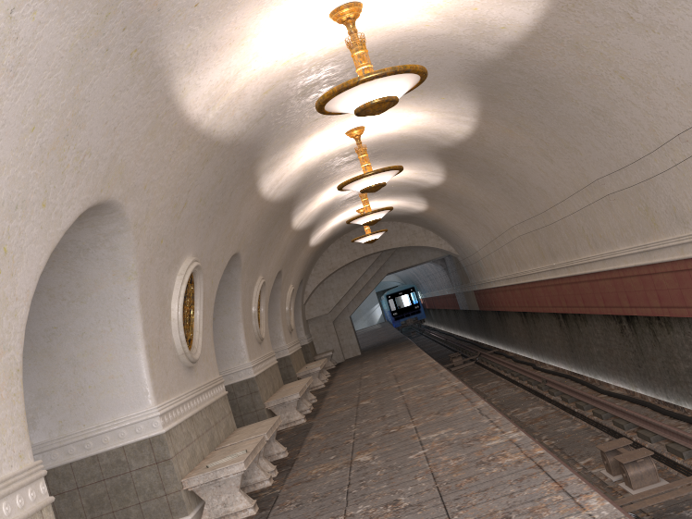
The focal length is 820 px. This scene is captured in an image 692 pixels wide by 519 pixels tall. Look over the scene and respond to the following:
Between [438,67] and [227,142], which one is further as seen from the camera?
[438,67]

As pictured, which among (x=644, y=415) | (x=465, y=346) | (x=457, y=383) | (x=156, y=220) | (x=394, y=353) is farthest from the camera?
(x=465, y=346)

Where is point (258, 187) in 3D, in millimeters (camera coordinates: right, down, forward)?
(-1190, -984, 11214)

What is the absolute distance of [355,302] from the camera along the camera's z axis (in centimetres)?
2857

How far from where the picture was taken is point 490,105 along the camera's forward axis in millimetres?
10475

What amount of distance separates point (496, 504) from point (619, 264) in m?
6.47

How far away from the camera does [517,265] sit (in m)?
18.1

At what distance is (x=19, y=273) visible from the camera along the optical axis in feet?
16.1

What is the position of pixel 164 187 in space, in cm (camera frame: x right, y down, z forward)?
(-163, -65, 739)

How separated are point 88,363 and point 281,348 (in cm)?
1205

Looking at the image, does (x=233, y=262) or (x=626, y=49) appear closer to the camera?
(x=626, y=49)

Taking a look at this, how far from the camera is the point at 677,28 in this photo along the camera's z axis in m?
6.26

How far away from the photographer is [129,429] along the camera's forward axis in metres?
7.57

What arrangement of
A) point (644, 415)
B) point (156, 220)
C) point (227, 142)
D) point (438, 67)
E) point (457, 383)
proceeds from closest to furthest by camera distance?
point (156, 220), point (227, 142), point (438, 67), point (644, 415), point (457, 383)

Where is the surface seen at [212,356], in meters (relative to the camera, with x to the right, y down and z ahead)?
(-1.72, 1.25, 10.64)

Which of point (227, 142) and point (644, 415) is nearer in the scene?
point (227, 142)

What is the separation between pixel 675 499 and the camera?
7.83 meters

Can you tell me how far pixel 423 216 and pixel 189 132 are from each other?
16498 mm

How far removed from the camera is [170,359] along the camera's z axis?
848cm

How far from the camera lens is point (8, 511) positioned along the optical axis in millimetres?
4370

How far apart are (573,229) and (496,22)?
5.71 metres

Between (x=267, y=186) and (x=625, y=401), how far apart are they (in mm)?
6231

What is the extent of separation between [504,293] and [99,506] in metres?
15.0
